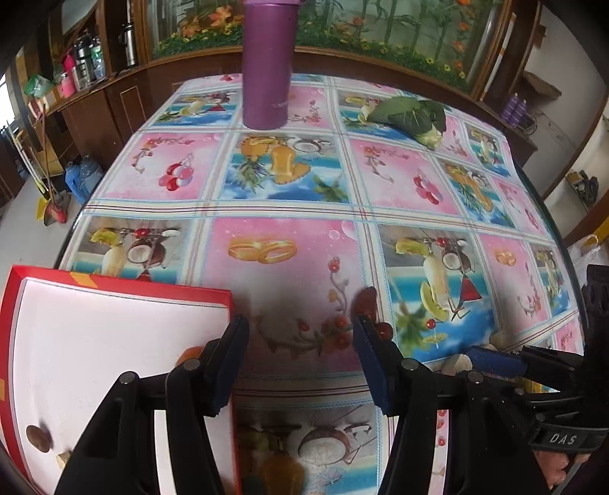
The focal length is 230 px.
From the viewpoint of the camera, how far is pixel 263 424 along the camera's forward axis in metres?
0.121

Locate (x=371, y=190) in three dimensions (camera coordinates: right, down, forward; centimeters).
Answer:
(7.4, -7.1, 23.5)

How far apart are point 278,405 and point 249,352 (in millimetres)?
41

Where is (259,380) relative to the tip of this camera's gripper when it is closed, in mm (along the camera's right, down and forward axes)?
(-28, 45, 5)

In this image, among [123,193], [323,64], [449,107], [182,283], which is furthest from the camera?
[323,64]

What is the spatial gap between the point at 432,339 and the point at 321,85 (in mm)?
423

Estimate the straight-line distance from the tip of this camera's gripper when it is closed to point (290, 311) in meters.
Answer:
0.034

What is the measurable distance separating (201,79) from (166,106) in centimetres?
13.0

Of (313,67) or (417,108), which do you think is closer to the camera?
(417,108)

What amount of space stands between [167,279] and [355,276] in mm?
149

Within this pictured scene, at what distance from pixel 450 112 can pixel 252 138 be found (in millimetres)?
427

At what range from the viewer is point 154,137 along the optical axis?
0.805ft

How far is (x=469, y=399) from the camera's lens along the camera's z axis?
52 millimetres

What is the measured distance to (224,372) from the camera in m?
0.080

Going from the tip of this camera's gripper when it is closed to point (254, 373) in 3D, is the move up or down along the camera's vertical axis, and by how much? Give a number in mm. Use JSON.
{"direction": "down", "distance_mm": 41}

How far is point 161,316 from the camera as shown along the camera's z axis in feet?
0.458

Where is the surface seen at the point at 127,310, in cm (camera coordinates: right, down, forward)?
(-12.9, 3.9, 13.6)

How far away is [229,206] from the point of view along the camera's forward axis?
0.667 ft

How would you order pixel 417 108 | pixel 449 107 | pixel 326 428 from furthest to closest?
1. pixel 449 107
2. pixel 417 108
3. pixel 326 428

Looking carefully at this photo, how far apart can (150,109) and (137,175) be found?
120.1cm

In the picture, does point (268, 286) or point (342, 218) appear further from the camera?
point (342, 218)

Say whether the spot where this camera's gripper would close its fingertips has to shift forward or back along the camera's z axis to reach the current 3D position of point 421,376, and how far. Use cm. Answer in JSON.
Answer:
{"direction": "back", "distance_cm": 6.2}

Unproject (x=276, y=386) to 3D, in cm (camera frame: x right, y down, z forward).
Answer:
(-1.6, 8.3, 13.6)

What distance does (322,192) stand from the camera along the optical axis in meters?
0.224

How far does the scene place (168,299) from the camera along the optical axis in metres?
0.144

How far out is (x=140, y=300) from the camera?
141 millimetres
